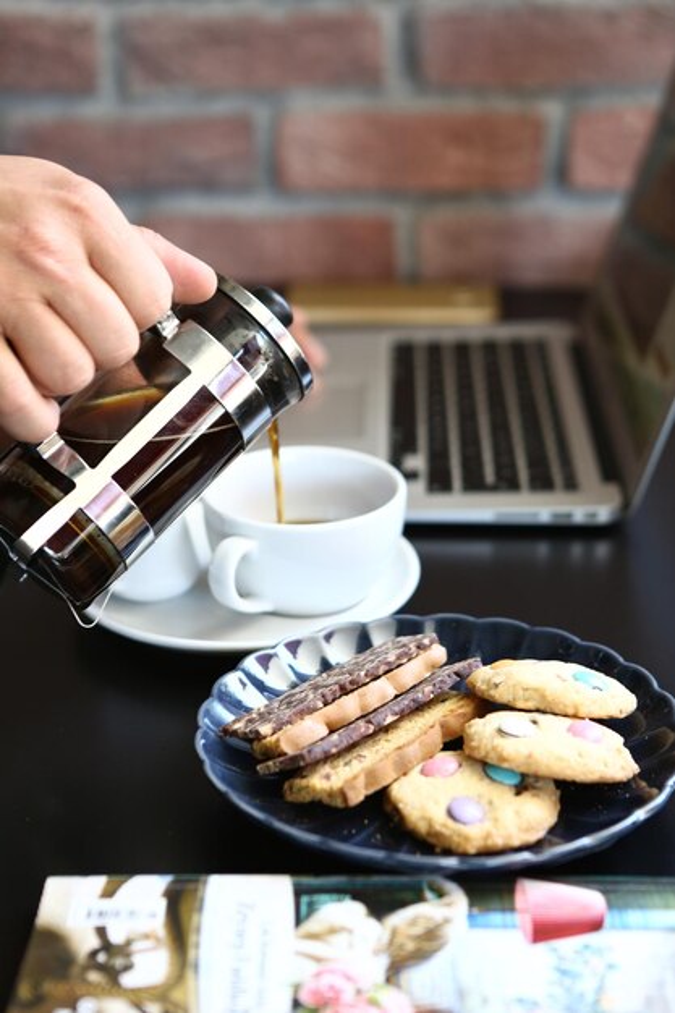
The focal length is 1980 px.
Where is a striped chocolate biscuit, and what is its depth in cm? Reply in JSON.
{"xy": [329, 686], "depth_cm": 82.6}
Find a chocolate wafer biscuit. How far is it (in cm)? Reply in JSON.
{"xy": [374, 719], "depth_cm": 81.4}
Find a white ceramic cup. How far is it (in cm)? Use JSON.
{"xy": [305, 547], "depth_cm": 93.5}
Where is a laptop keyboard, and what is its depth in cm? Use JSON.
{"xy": [478, 416], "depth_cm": 122.2}
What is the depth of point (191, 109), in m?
1.520
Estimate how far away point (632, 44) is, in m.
1.485
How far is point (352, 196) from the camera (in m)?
1.552
